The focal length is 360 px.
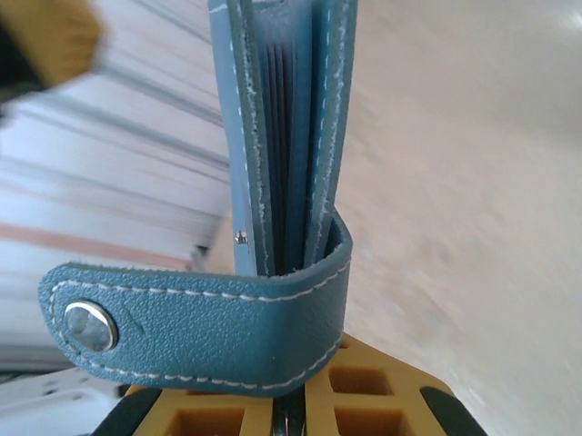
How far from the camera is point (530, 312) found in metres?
0.230

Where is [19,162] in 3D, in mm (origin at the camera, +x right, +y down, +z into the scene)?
(-401, -80, 529)

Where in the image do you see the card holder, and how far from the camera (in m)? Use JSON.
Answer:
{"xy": [283, 136], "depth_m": 0.070}

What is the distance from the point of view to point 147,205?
64.4 centimetres

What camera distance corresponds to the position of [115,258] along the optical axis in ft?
2.164

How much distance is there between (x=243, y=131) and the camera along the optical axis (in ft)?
0.199

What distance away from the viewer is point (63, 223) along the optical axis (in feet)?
1.944

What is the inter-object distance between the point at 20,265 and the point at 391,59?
0.647m

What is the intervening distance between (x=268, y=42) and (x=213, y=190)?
0.638 meters

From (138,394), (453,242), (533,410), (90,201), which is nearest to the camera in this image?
(138,394)

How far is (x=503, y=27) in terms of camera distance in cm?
29.7

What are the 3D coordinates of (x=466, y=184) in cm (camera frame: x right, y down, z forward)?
(14.4, -2.5, 28.9)

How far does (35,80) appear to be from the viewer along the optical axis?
188mm

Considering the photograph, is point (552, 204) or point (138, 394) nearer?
point (138, 394)

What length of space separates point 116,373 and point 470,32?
379 millimetres

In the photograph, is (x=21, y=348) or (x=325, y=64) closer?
(x=325, y=64)

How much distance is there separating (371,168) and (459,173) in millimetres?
101

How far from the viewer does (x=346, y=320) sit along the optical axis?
0.356 m
